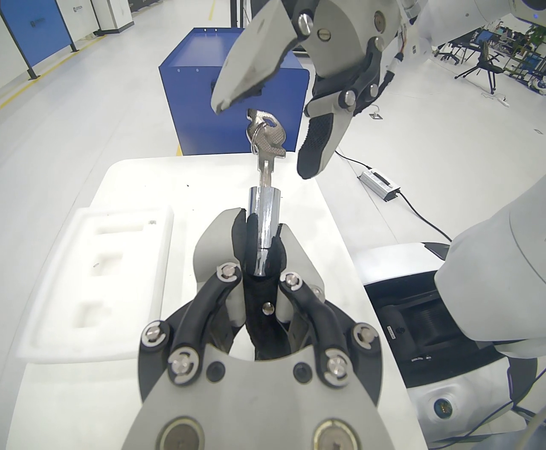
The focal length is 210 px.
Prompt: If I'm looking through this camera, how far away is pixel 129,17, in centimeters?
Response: Estimated at 428.8 centimeters.

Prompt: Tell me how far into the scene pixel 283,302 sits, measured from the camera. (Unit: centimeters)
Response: It's about 8.6 centimeters away.

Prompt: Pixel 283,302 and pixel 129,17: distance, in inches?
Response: Around 284.7 inches.

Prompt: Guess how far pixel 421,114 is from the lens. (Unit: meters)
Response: The camera is 2.355 meters from pixel 421,114.

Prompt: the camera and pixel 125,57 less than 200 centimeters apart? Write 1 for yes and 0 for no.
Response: 0

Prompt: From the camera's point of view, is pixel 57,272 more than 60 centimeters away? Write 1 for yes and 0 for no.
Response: 0

